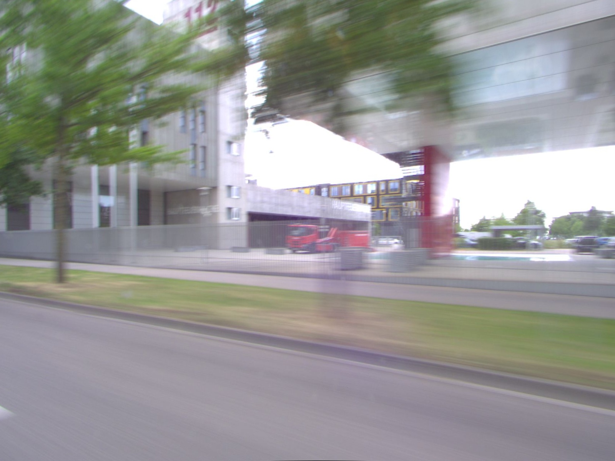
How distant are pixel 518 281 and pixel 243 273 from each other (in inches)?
423

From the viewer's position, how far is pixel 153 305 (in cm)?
799

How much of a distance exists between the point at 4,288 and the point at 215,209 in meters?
33.1

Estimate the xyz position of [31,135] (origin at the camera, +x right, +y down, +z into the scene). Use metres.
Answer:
(-8.24, -2.74, 11.56)

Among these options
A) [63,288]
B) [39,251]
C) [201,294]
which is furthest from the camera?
[39,251]

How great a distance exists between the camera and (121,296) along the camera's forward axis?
9308 millimetres

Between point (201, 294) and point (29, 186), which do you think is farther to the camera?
point (29, 186)

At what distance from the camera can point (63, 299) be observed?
367 inches

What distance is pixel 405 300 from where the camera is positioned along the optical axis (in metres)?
9.61

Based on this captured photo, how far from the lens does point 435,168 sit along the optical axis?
23.7m

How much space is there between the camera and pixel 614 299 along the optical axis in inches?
379

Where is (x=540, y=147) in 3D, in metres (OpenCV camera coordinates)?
(14.96, -5.12, 23.90)

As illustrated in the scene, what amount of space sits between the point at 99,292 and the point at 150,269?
935 centimetres

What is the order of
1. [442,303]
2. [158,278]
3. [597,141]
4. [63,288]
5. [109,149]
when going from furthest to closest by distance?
1. [597,141]
2. [158,278]
3. [109,149]
4. [63,288]
5. [442,303]

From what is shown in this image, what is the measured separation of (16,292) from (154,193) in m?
38.7

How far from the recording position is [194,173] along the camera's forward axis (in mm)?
40655

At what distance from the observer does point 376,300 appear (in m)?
9.55

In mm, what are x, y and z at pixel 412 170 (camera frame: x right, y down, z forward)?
(7000, -3821, 24976)

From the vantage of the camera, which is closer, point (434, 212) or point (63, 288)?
point (63, 288)

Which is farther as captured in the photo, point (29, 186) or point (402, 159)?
point (402, 159)

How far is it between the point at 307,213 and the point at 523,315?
51533 millimetres

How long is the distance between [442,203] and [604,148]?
10.6 meters

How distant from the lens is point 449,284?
39.4 ft
